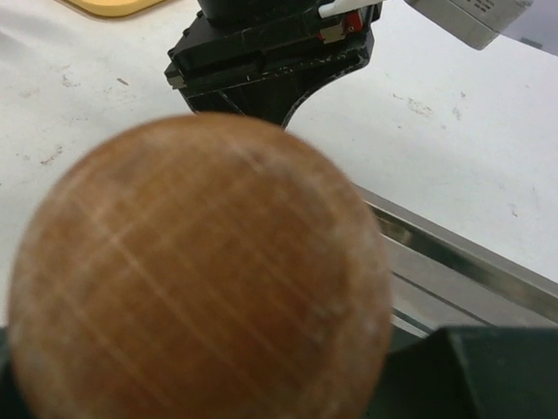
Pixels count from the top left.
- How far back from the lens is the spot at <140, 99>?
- It's roughly 28.6 cm from the lens.
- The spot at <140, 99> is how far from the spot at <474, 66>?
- 28.9 cm
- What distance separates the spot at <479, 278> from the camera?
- Roughly 24.0 cm.
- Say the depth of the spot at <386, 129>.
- It's 30.7 cm away.
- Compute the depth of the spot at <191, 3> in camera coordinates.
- Maybe 36.9 cm.
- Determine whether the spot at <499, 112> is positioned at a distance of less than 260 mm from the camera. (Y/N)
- N
